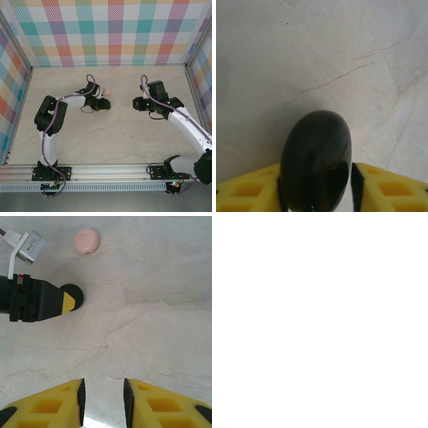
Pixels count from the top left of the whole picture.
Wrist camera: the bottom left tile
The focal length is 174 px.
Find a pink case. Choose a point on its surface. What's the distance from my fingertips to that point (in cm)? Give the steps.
Where the fingertips would meet: at (103, 388), depth ≈ 9.3 cm
Pink case: at (86, 241), depth ≈ 32.1 cm
Forward = object depth − fingertip depth = 32.1 − 9.3 = 22.8 cm
Right of the fingertips ≈ -2.8 cm
Down from the fingertips ≈ -18.7 cm
Total distance = √(forward² + right² + down²) = √(22.8² + (-2.8)² + (-18.7)²) = 29.6 cm
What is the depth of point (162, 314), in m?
0.267
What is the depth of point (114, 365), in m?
0.278
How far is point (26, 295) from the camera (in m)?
0.231
